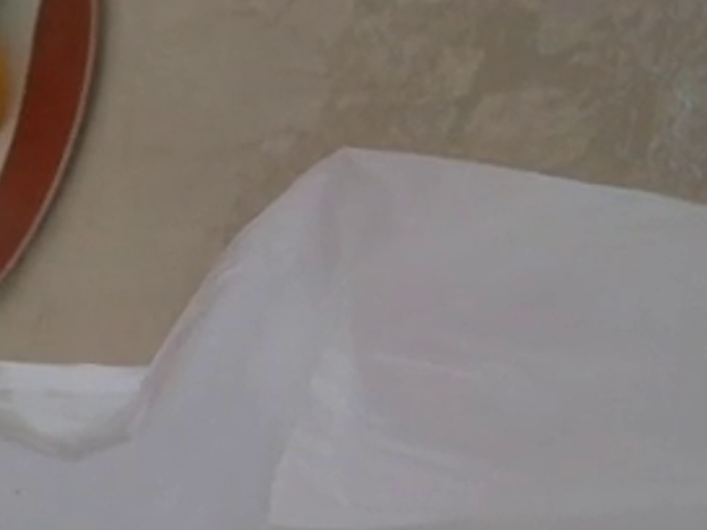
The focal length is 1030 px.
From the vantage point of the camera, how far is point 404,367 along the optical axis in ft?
0.97

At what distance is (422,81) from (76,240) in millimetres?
169

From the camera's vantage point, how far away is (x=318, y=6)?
385mm

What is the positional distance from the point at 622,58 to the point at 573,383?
9.9 centimetres

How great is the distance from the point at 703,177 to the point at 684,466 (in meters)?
0.08

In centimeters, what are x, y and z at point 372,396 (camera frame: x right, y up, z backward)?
(0.5, -3.8, -29.5)

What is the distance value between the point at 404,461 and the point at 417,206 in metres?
0.08

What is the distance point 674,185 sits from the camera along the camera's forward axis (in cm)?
29.4

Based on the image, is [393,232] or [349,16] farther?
[349,16]

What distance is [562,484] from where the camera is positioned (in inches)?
10.66

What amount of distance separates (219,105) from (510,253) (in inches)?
5.82

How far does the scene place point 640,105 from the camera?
0.31 m

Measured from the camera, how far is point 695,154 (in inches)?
11.56

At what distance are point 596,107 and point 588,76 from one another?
0.035ft

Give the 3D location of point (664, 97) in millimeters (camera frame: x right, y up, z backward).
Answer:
(86, 46, -303)

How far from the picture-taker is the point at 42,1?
47.5 centimetres

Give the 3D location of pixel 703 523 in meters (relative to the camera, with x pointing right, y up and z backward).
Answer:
(0.086, -0.064, -0.254)

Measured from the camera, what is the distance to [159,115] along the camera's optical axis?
420 mm

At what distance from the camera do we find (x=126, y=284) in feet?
1.34
